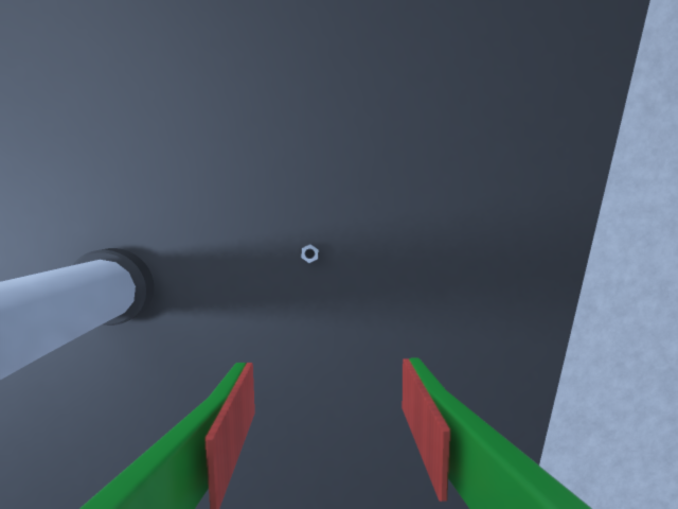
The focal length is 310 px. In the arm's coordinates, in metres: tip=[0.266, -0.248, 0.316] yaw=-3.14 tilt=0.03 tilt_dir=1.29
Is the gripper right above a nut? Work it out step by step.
Nut: at (305, 257)
Spot straight below the gripper: (329, 264)
Offset right in the image ≈ -0.028 m
Offset up in the image ≈ 0.011 m
Image right, in the arm's axes = (cos(yaw), sin(yaw)) = (cos(-3.14), sin(-3.14)) = (-1.000, -0.002)
Image up, in the arm's axes = (-sin(yaw), cos(yaw)) = (0.002, -1.000)
Move = offset right · image right + offset up · image up = -0.028 · (-1.000, -0.002) + 0.011 · (0.002, -1.000) = (0.028, -0.011) m
Target = tip + move = (0.266, -0.248) + (0.028, -0.011) = (0.294, -0.259) m
Distance to move = √(0.028² + (-0.011)²) = 0.030 m
Lined up (within 0.02 m)? 0.030 ≥ 0.02, so no
